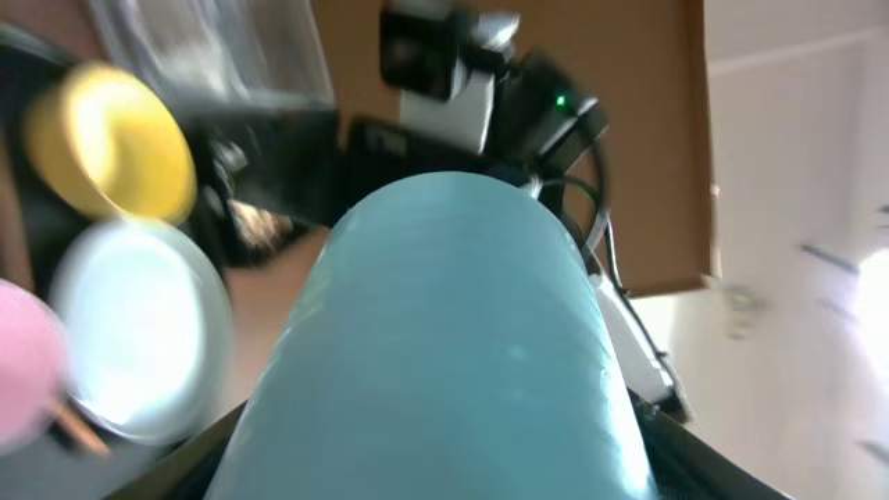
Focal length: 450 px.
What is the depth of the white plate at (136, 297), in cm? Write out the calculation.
True span ~ 19.4 cm
Edge pixels: (119, 219), (172, 441)
Span in pixels = sqrt((172 - 119)**2 + (441 - 219)**2) = 228 px
Depth = focal length * true span / span in pixels = 450 * 19.4 / 228 = 38.3 cm
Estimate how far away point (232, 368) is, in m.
0.511
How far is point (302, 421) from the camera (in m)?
0.062
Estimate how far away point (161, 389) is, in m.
0.398
